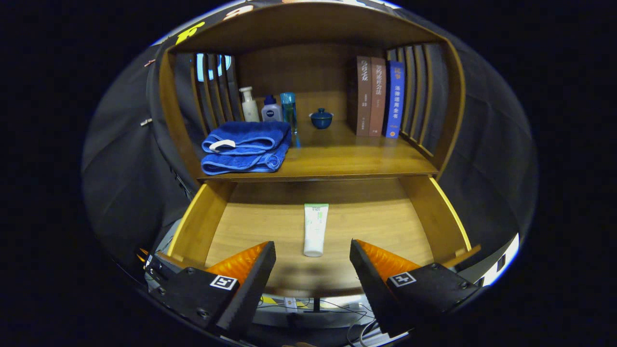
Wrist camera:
1. What's the length of the vector from the small blue lidded cup near (321,118) to the green label near (315,229)?
33.6 centimeters
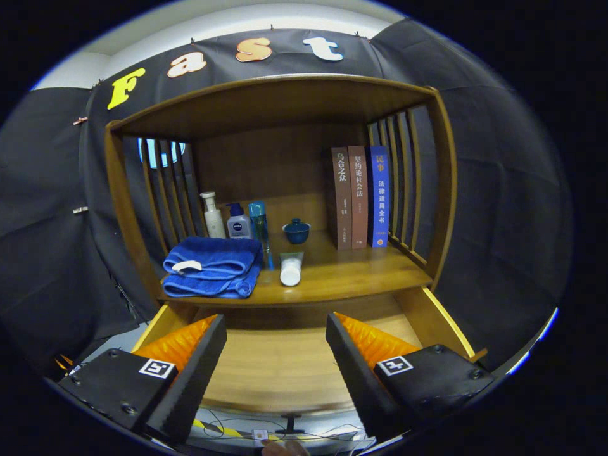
2. What's the length of the vector from the white tube near (290,268) to the folded blue towel near (211,266)?
14.5 centimeters
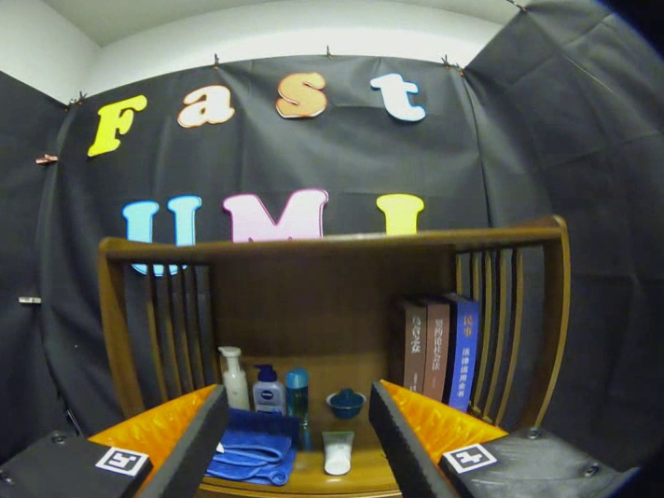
3. What's the length of the vector from the white tube near (337,453) to the small blue bowl near (345,401)?
14.8 centimeters
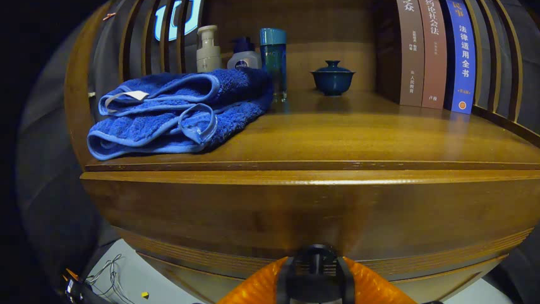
4. What's the length of the vector from the small dark-capped bottle near (244,55) to the small dark blue lidded cup near (333,78)?
15.7 centimeters
